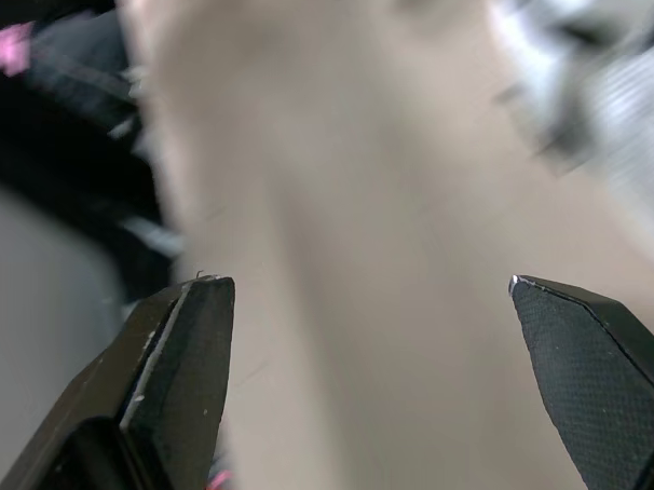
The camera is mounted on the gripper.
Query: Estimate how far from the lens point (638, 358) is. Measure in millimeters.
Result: 61 mm from the camera.
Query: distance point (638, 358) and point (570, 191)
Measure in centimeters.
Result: They're about 7.3 cm apart.
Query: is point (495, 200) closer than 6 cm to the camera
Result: no
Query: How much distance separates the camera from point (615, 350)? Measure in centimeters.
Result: Roughly 6.4 cm.
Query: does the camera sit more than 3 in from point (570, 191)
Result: yes
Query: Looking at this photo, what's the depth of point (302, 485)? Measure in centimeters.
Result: Looks like 13.9 cm.
